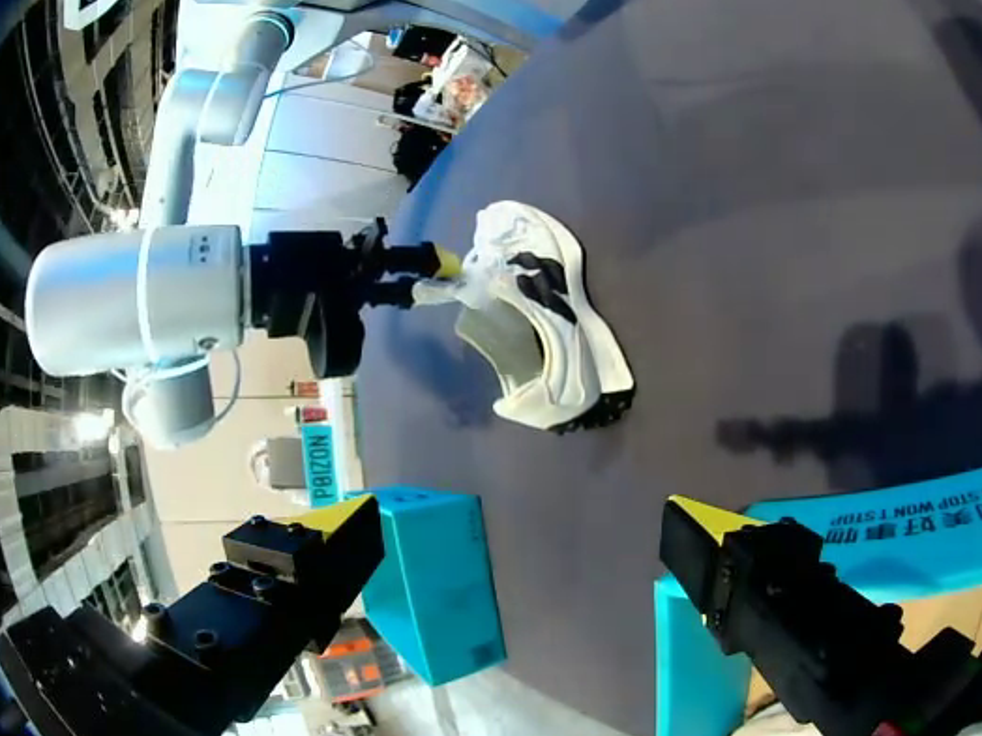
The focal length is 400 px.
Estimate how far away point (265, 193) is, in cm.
196.0
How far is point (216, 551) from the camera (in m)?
1.703
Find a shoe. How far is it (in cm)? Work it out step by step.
Location: (516, 287)
Edges: (470, 346), (587, 299)
Apparent span = sqrt((587 - 470)**2 + (346 - 299)**2) = 126 px
Real span ~ 12.3 cm
Depth = focal length * real span / apparent span = 400 * 12.3 / 126 = 39.0 cm
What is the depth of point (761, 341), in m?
0.263
